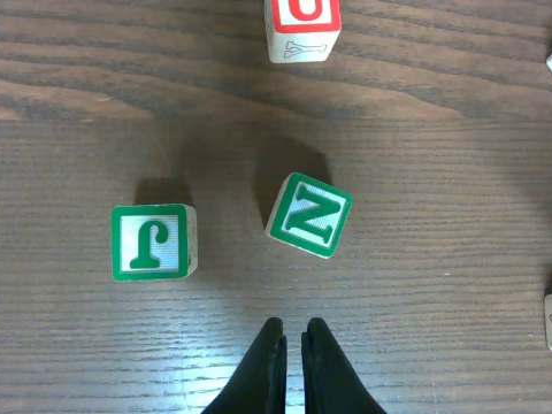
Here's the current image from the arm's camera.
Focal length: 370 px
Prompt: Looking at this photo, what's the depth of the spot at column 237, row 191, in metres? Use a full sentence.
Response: The depth of the spot at column 237, row 191 is 0.185 metres.

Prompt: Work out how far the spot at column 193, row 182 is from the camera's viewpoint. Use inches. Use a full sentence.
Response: From the lens, the spot at column 193, row 182 is about 7.2 inches away.

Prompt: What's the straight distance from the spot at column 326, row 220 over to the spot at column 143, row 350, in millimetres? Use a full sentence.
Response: The real-world distance between the spot at column 326, row 220 and the spot at column 143, row 350 is approximately 107 millimetres.

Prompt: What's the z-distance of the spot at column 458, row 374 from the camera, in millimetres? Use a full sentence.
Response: In camera coordinates, the spot at column 458, row 374 has a depth of 190 millimetres.

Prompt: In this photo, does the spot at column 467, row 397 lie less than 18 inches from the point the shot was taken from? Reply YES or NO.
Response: YES.

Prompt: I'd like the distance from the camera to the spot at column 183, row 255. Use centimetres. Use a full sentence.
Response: The spot at column 183, row 255 has a depth from the camera of 15.2 centimetres.

